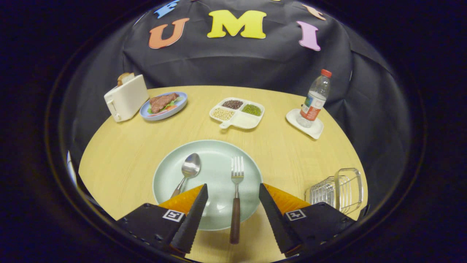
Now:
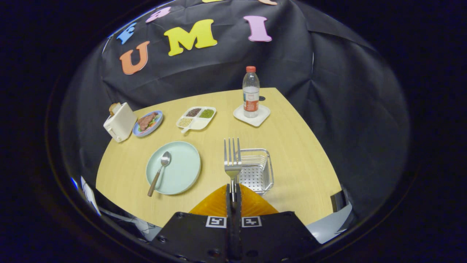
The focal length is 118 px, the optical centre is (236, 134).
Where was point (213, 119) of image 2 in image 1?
[262, 119]
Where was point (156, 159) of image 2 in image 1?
[174, 161]
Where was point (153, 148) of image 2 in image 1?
[167, 140]
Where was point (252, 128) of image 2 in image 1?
[309, 140]
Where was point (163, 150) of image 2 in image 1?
[189, 149]
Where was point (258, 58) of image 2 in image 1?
[303, 64]
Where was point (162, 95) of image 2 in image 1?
[185, 78]
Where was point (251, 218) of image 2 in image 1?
on the gripper
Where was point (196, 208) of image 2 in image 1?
on the gripper
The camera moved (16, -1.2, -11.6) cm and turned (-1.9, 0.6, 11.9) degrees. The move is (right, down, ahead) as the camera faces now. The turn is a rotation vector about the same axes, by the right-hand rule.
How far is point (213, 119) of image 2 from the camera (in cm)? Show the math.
Match in image 1: (262, 119)
Lens distortion: small
Without the rotation = (262, 119) rotated by (1.9, -0.6, -11.9) degrees = (257, 110)
Disparity in x = 257 - 213 = 44 px
Pixels from centre = 257 - 236 = 21 px
Depth = (focal length * move right - pixels from centre * move ahead) / disparity = (118 * 16 - 21 * (-11.6)) / 44 = (1888 - (-243.6)) / 44 = 2131.6 / 44 = 48.4 cm
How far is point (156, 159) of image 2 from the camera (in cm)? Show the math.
Match in image 1: (174, 161)
Lens distortion: too large to triangulate
Depth by eye: about 32.9 cm
